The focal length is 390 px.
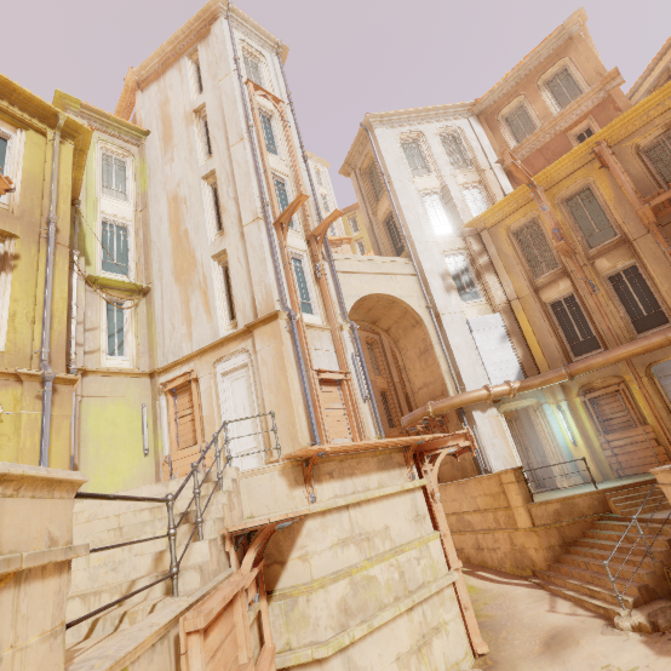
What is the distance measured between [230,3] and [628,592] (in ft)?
84.3

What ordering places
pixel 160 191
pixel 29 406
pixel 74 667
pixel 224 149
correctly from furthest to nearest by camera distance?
pixel 160 191
pixel 224 149
pixel 29 406
pixel 74 667

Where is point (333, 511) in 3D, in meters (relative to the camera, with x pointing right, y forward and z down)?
(-0.04, 7.77, 3.60)

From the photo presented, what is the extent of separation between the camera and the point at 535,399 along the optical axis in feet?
52.0

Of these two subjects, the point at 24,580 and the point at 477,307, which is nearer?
the point at 24,580

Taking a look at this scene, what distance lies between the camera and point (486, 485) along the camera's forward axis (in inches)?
547

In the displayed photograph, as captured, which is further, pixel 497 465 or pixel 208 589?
pixel 497 465

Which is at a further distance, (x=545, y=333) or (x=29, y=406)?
(x=545, y=333)

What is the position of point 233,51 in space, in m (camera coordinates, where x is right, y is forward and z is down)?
(-4.48, 17.39, -12.39)

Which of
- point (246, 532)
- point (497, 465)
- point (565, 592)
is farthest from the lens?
point (497, 465)

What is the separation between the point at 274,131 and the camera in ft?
58.0

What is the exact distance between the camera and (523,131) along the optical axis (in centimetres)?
2095

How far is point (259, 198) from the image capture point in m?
14.1

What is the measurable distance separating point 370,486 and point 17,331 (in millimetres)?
8907

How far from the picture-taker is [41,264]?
990 cm

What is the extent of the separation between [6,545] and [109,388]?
41.6ft

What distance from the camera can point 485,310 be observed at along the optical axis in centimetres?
1761

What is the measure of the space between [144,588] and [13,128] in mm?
13615

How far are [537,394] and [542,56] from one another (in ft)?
56.2

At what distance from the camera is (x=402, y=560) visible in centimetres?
831

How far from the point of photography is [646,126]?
14.9 meters

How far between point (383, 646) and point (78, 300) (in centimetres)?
1356

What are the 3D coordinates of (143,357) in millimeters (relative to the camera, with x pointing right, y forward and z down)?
(-7087, 14248, 852)
